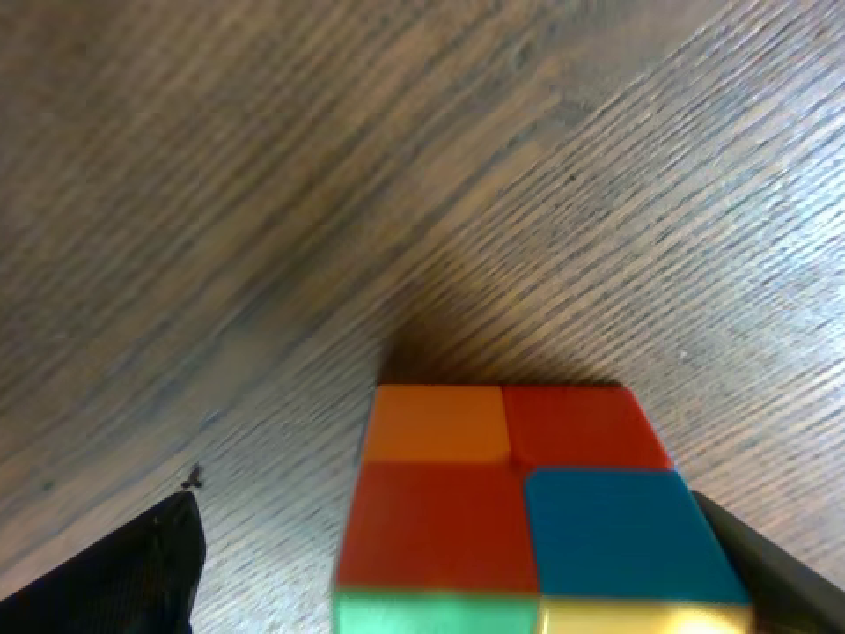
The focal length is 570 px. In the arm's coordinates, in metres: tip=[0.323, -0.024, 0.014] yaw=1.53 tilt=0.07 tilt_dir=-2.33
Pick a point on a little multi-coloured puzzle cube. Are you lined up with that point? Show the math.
Little multi-coloured puzzle cube: pixel (527, 529)
Going straight down, the gripper lands at: (425, 439)
Gap right in the picture ~ 0.015 m
Gap up in the picture ~ 0.014 m (measured in the arm's xy plane; from this camera angle, the point appears below the landing spot)
Picture right, in the arm's axes = (cos(yaw), sin(yaw)) = (cos(1.53), sin(1.53)) = (0.041, 0.999)
Picture up, in the arm's axes = (-sin(yaw), cos(yaw)) = (-0.999, 0.041)
Move = gap right * picture right + gap up * picture up = 0.015 * (0.041, 0.999) + 0.014 * (-0.999, 0.041) = (-0.013, 0.016) m
Goal = tip + move = (0.323, -0.024) + (-0.013, 0.016) = (0.310, -0.008) m
Length of the move = sqrt((-0.013)**2 + 0.016**2) = 0.021 m
Lined up (within 0.02 m)? 0.021 >= 0.02, so no
